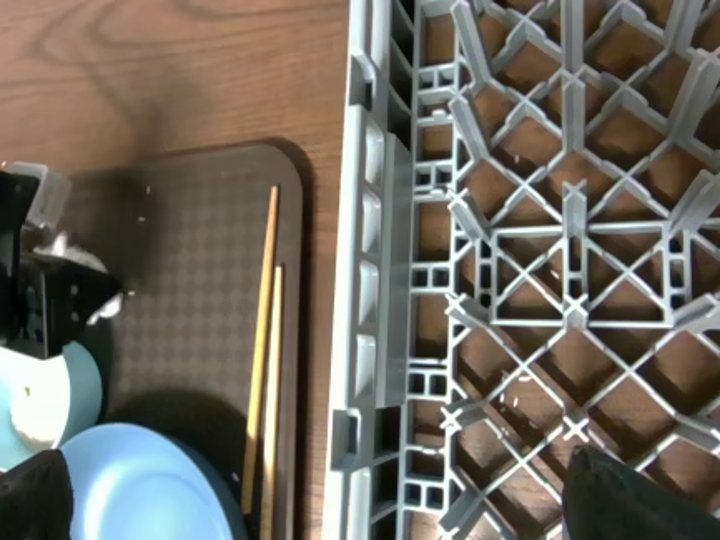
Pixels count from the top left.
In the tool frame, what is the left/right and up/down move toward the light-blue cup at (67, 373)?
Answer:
left by 20.3 cm / down by 15.9 cm
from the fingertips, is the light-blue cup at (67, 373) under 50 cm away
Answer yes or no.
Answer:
yes
